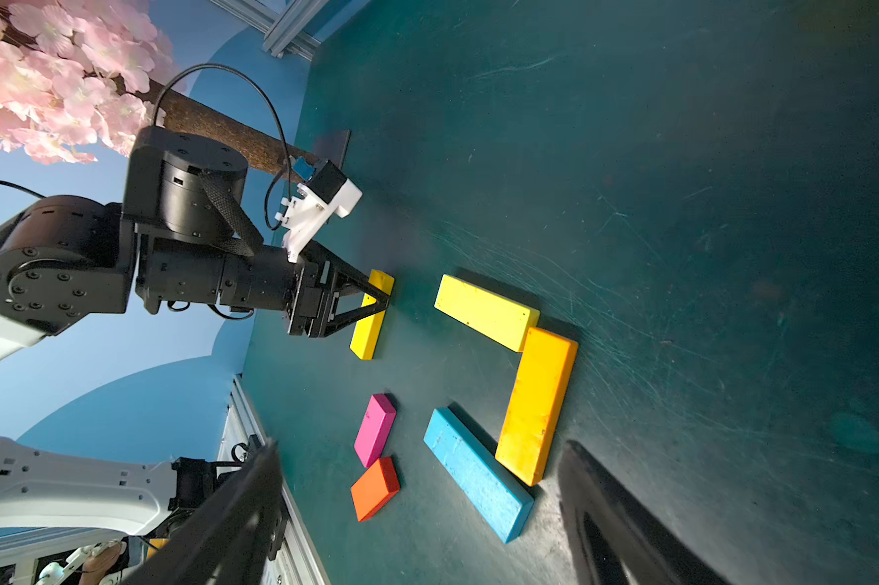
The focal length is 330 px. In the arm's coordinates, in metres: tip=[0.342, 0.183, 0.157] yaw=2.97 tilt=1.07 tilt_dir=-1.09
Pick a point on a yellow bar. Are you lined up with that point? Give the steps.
Yellow bar: at (545, 367)
Going straight down, the gripper lands at: (607, 439)
Gap right in the image ≈ -0.025 m
Gap up in the image ≈ 0.038 m
Image right, in the arm's axes = (cos(yaw), sin(yaw)) = (cos(2.97), sin(2.97)) = (-0.985, 0.171)
Image up, in the arm's axes = (-sin(yaw), cos(yaw)) = (-0.171, -0.985)
Move = gap right × image right + gap up × image up = -0.025 × (-0.985, 0.171) + 0.038 × (-0.171, -0.985) = (0.018, -0.042) m
New position = tip + move = (0.342, 0.183) + (0.018, -0.042) = (0.360, 0.141) m
Length of the move = √(0.018² + (-0.042)²) = 0.046 m
Lined up (within 0.02 m)? 0.046 ≥ 0.02, so no
